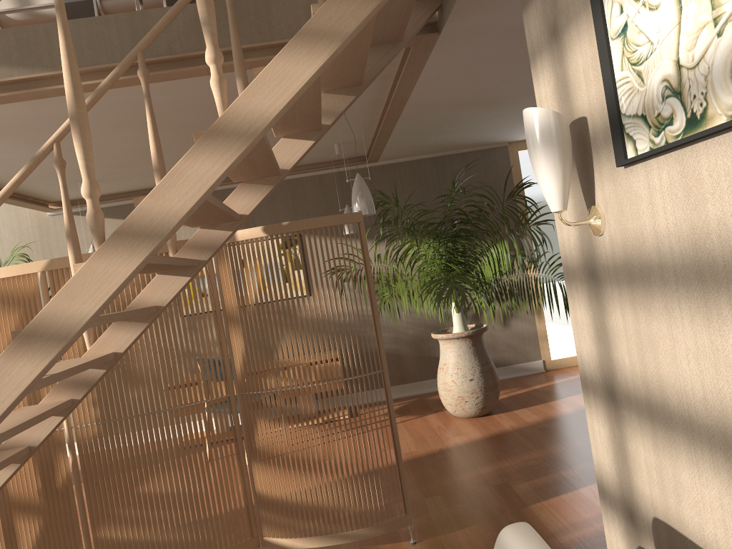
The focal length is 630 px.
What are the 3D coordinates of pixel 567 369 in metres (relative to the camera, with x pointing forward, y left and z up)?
(6.51, -2.07, -0.97)

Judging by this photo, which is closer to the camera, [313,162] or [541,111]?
[541,111]

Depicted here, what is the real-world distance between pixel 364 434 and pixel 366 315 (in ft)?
4.99

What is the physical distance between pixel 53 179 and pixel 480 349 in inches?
147

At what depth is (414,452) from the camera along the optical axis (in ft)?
14.9

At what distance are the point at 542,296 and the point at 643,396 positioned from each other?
372cm

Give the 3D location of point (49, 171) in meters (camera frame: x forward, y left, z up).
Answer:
(4.82, 2.41, 0.79)

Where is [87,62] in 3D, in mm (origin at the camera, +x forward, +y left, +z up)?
(2892, 1270, 967)

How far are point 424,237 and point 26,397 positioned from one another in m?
3.10

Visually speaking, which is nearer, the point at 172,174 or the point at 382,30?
the point at 172,174

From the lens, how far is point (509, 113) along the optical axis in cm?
507

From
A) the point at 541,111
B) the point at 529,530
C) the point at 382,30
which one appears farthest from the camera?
the point at 382,30

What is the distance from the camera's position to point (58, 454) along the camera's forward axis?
2922 millimetres

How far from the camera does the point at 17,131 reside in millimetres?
3683

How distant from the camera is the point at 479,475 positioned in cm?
388

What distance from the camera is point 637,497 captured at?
1.69m

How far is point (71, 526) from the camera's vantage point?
2927mm

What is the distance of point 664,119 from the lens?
4.11 ft

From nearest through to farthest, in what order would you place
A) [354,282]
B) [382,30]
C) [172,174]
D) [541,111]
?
[541,111] → [172,174] → [382,30] → [354,282]

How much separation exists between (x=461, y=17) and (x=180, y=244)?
65.3 inches

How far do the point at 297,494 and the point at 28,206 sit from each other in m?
4.21

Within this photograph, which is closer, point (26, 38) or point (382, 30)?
point (382, 30)

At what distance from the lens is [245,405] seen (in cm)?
310
